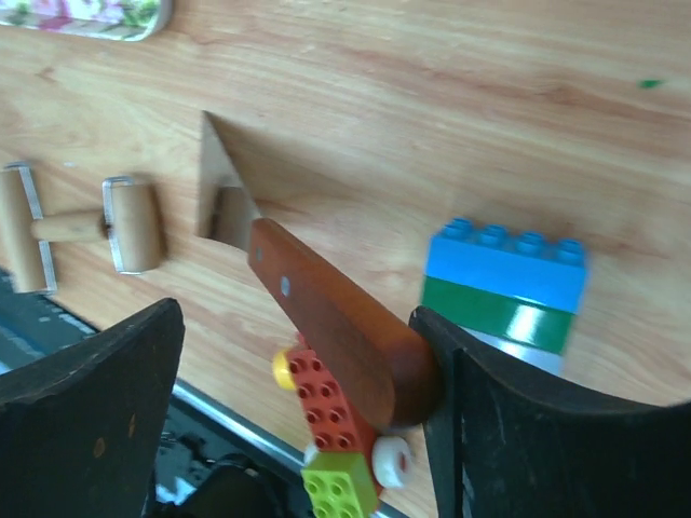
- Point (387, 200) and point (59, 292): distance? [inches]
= 13.2
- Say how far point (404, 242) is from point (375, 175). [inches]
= 1.5
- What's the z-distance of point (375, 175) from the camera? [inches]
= 9.7
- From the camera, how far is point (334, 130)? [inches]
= 9.9
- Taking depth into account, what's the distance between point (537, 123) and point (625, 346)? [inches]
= 4.2
